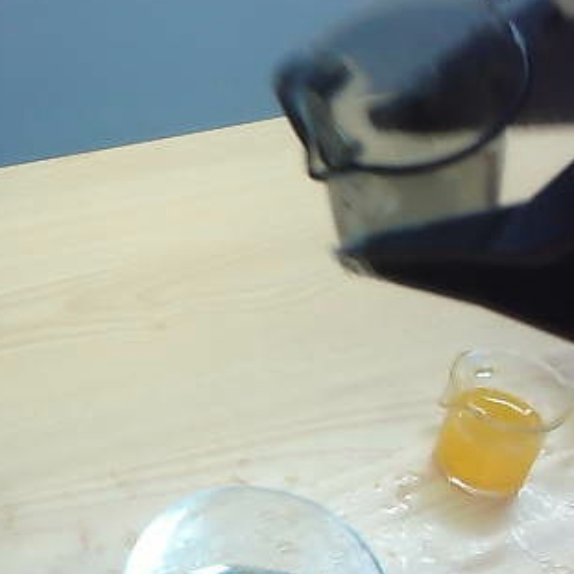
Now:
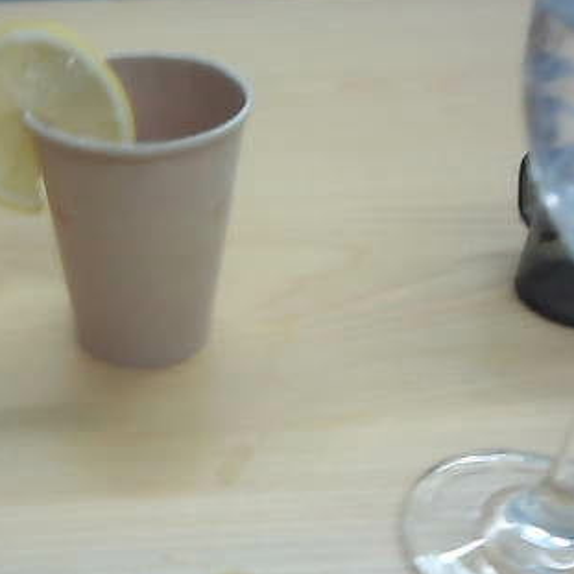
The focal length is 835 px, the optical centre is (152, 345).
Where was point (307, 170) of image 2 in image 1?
[41, 430]
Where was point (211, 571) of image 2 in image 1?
out of view
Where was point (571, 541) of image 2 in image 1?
out of view
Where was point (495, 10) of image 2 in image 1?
[198, 173]
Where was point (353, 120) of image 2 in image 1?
[79, 352]
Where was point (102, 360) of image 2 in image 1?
out of view
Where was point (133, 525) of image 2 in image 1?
out of view
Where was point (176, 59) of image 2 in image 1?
out of view
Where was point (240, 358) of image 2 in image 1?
out of view
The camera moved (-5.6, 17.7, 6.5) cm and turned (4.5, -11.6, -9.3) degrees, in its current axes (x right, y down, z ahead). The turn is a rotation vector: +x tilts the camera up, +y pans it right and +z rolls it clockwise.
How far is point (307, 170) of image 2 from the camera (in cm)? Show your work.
Same point in image 1: (41, 430)
Lens distortion: small
With the camera's turn undone = (41, 430) rotated by (-4.5, 11.6, 9.3) degrees = (192, 490)
Disparity in y = 490 - 170 = 320 px
Pixels from centre = 490 - 345 = 145 px
Depth = (focal length · move down - pixels from centre · move ahead) / disparity = (835 · 17.7 - 145 · 6.5) / 320 = (14779.5 - 942.5) / 320 = 13837 / 320 = 43.2 cm
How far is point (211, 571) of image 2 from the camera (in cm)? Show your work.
Same point in image 1: out of view, so can't triangulate
Estimated depth ≈ 24.1 cm
